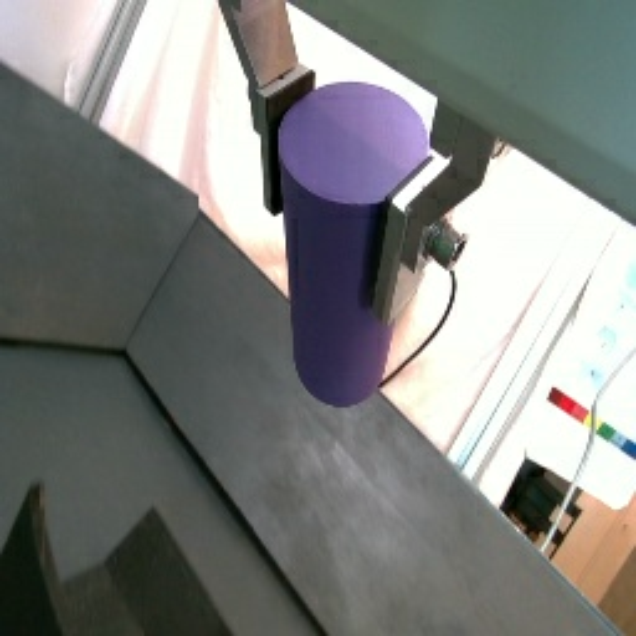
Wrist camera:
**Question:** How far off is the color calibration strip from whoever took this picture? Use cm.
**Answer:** Around 49.5 centimeters.

